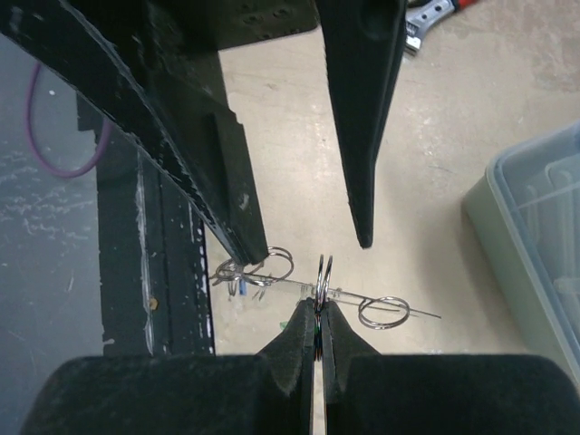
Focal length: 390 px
Along the camera's viewing axis, the point at x=116, y=181 is 45.3 cm out.
The point at x=198, y=220 is at a depth of 44.4 cm.
The estimated depth of the point at x=477, y=212 from the camera is 38.9 cm.
The point at x=71, y=140 sits 46.4 cm from the camera.
